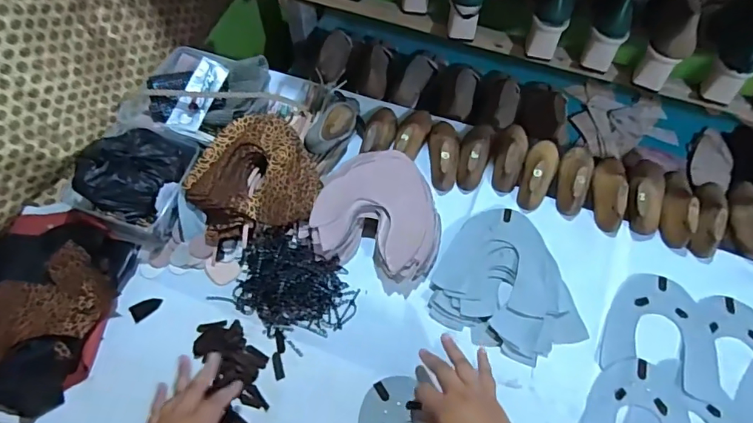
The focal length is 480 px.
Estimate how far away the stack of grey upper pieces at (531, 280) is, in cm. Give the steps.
Edge pixels: (461, 228), (534, 367)
Physical size ≈ 22.6 cm
Size in the image = sqrt((534 - 461)^2 + (367 - 228)^2) = 157 px
Depth = focal length * physical size / size in the image = 480 * 22.6 / 157 = 69.1 cm
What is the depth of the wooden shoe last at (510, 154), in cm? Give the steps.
Edge pixels: (518, 124), (498, 191)
Physical size ≈ 11.7 cm
Size in the image = sqrt((518 - 498)^2 + (191 - 124)^2) = 70 px
Depth = focal length * physical size / size in the image = 480 * 11.7 / 70 = 80.2 cm
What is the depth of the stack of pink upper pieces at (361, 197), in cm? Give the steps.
Edge pixels: (308, 221), (440, 221)
Physical size ≈ 20.1 cm
Size in the image = 440 - 308 = 132 px
Depth = focal length * physical size / size in the image = 480 * 20.1 / 132 = 73.1 cm
